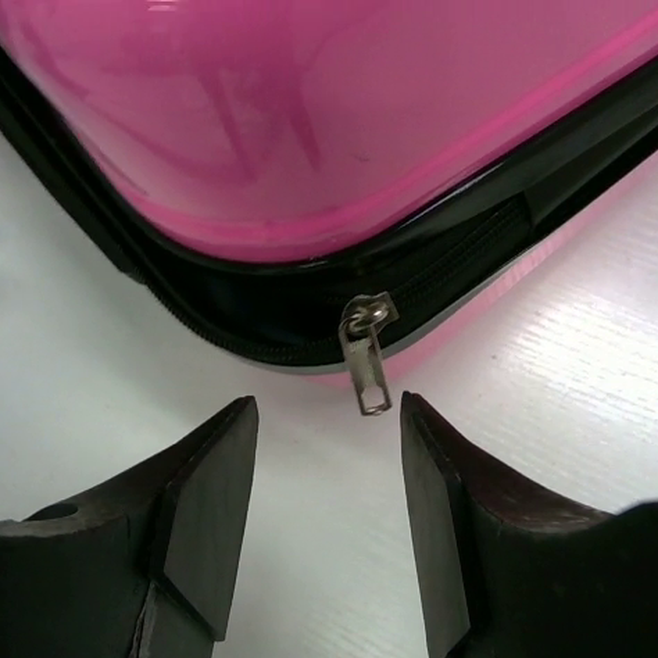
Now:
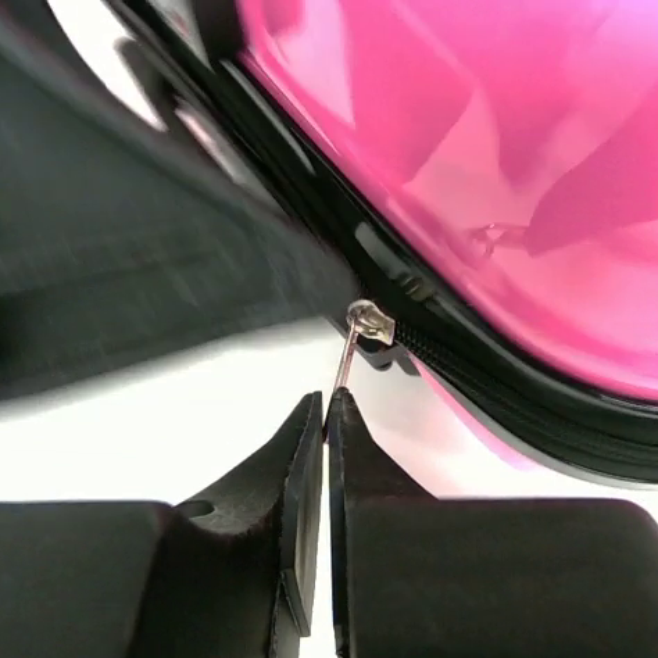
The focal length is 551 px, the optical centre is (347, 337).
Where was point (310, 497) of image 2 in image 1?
on the gripper
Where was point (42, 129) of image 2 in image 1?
out of view
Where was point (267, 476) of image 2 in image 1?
on the gripper
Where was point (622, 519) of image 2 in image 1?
on the gripper
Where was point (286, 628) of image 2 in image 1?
on the gripper
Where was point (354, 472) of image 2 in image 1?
on the gripper
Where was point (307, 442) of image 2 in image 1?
on the gripper
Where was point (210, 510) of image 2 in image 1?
on the gripper
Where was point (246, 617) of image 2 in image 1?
on the gripper
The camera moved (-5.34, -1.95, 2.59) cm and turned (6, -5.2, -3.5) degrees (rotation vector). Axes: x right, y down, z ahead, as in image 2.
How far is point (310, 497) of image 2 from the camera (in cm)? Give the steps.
In image 1: it moves with the camera, so can't triangulate
Depth by eye ≈ 9.5 cm
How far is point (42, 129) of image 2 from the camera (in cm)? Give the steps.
In image 1: out of view, so can't triangulate
Depth by eye ≈ 9.6 cm
